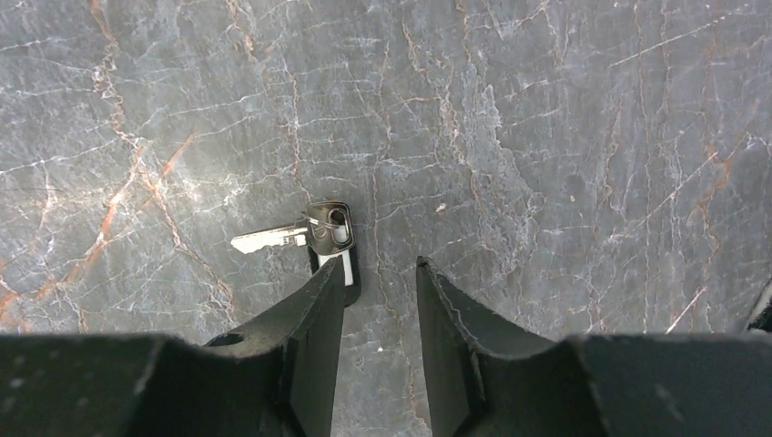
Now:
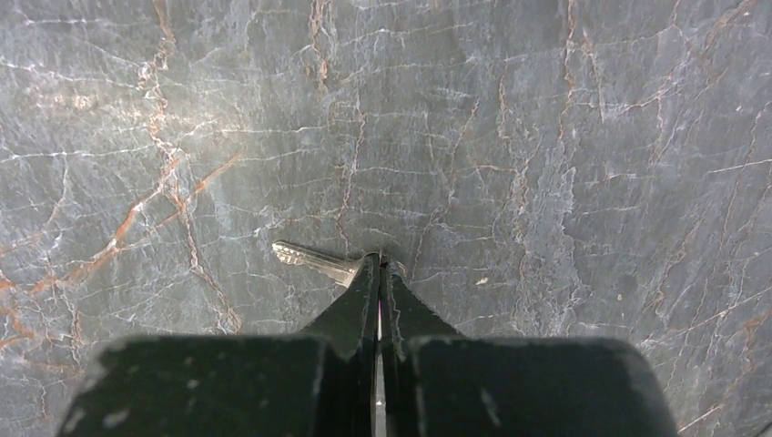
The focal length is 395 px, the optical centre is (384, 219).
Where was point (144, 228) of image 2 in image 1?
[125, 217]
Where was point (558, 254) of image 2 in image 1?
[502, 167]
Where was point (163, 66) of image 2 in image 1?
[112, 67]
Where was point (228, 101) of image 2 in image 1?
[175, 86]
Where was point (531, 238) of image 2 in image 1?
[473, 158]
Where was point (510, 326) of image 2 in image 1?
[480, 246]
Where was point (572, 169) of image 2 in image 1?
[489, 87]
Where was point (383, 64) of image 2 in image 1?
[298, 27]
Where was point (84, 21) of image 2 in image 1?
[38, 42]
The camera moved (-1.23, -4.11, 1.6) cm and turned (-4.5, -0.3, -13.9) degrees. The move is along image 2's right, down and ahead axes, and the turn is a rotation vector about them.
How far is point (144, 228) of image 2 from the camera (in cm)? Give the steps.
Same point in image 1: (125, 217)
Lens distortion: small
Without the rotation = (125, 217) rotated by (4.5, 0.3, 13.9) degrees = (137, 124)
Parallax in y = 124 - 228 = -104 px
Pixels from centre = 124 - 219 = -95 px
Depth = (focal length * move down - pixels from centre * move ahead) / parallax = (395 * (-4.11) - (-95) * 1.6) / (-104) = (-1623.45 - (-152)) / (-104) = -1471.45 / (-104) = 14.1 cm
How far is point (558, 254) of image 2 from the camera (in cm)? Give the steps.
Same point in image 1: (502, 167)
Lens distortion: small
Without the rotation = (502, 167) rotated by (4.5, 0.3, 13.9) degrees = (518, 166)
Parallax in y = 166 - 254 = -88 px
Pixels from centre = 166 - 219 = -53 px
Depth = (focal length * move down - pixels from centre * move ahead) / parallax = (395 * (-4.11) - (-53) * 1.6) / (-88) = (-1623.45 - (-84.8)) / (-88) = -1538.65 / (-88) = 17.5 cm
